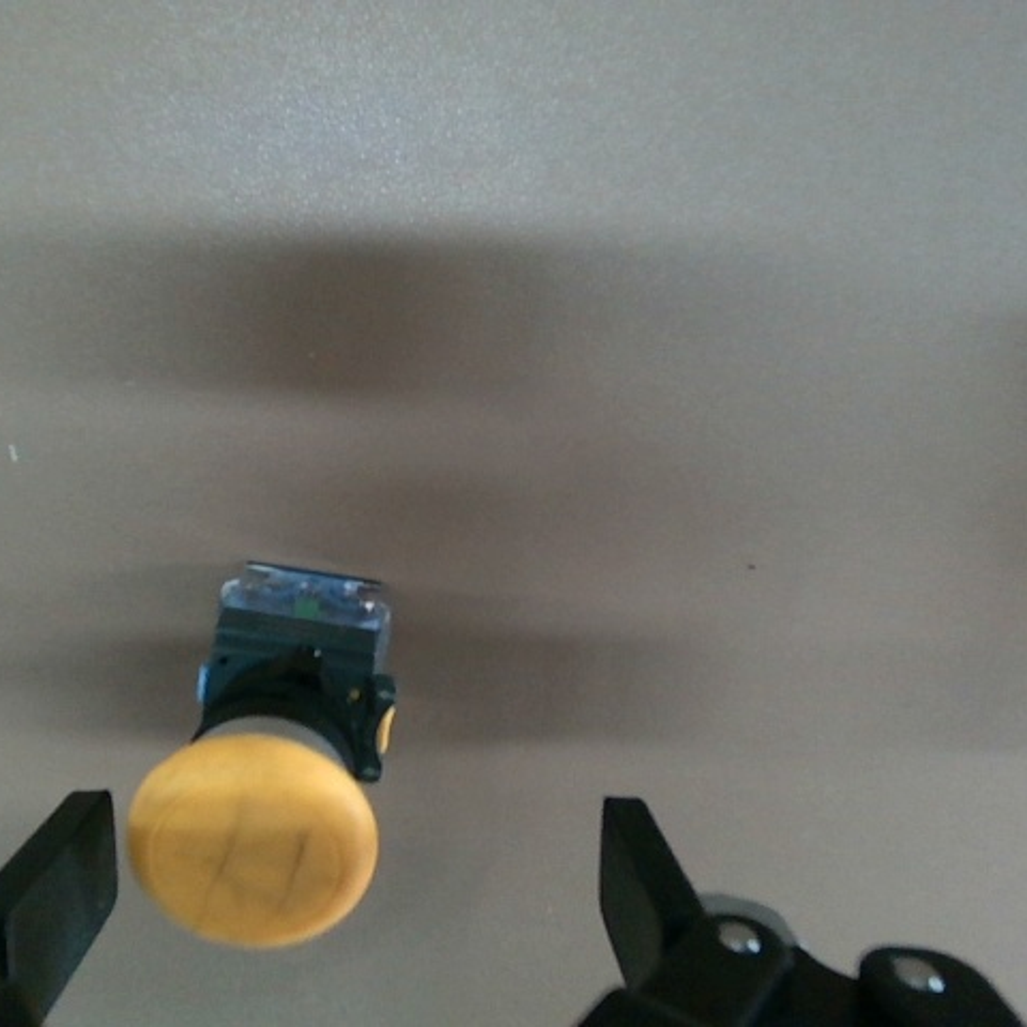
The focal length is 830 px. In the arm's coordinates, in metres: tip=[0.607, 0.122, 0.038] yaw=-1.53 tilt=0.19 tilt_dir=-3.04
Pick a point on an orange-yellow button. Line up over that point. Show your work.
Orange-yellow button: pixel (251, 841)
Where the gripper would land: (372, 707)
Gap right in the picture ~ -0.015 m
Gap up in the picture ~ 0.024 m (measured in the arm's xy plane; from this camera angle, the point appears below the landing spot)
Picture right, in the arm's axes = (cos(yaw), sin(yaw)) = (cos(-1.53), sin(-1.53)) = (0.041, -0.999)
Picture up, in the arm's axes = (-sin(yaw), cos(yaw)) = (0.999, 0.041)
Move = gap right * picture right + gap up * picture up = -0.015 * (0.041, -0.999) + 0.024 * (0.999, 0.041) = (0.023, 0.016) m
New position = tip + move = (0.607, 0.122) + (0.023, 0.016) = (0.630, 0.138) m
Length of the move = sqrt(0.023**2 + 0.016**2) = 0.028 m
Lined up before the move (within 0.02 m)? 0.028 >= 0.02, so no
